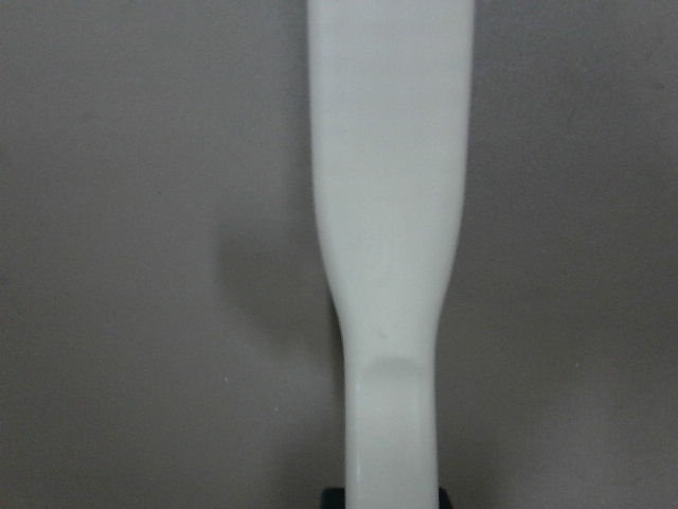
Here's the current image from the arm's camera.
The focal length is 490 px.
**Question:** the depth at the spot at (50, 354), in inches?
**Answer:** 8.8 inches

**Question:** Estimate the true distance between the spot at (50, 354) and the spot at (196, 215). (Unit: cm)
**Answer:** 9.6 centimetres

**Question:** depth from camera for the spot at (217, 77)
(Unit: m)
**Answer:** 0.201 metres

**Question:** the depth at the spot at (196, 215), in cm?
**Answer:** 20.9 centimetres

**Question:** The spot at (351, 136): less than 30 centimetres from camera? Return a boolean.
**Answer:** true

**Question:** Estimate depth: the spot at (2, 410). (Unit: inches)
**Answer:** 9.1 inches

